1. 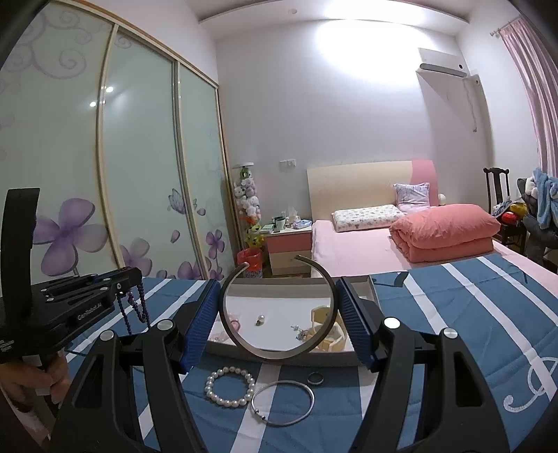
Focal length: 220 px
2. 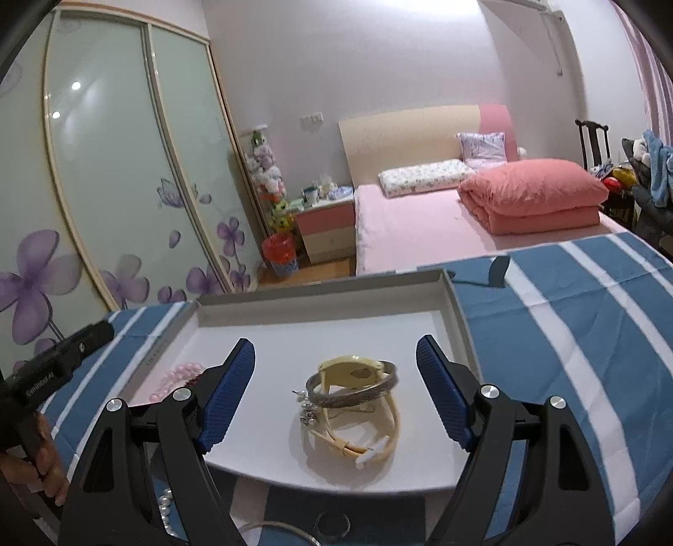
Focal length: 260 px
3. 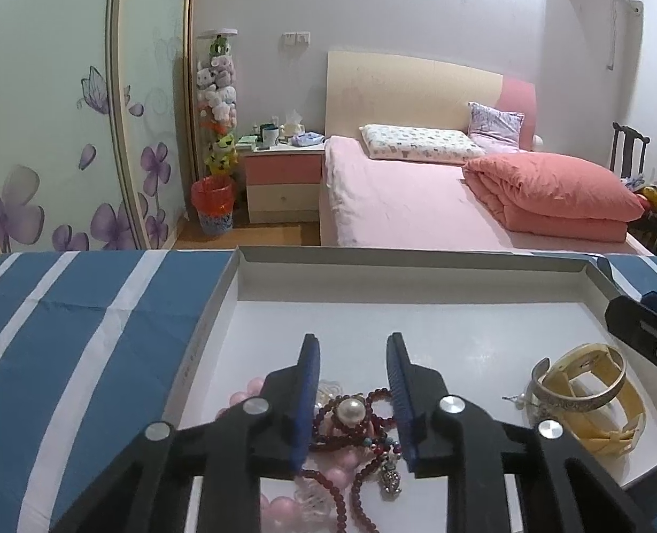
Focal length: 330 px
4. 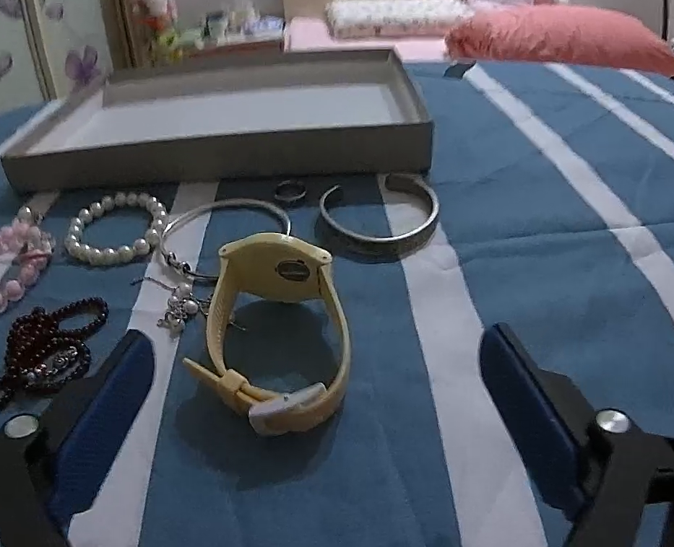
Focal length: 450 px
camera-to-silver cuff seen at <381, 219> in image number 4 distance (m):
0.245
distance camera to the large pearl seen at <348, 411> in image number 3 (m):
0.144
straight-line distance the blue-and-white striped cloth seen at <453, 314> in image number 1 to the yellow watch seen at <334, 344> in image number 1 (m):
0.222
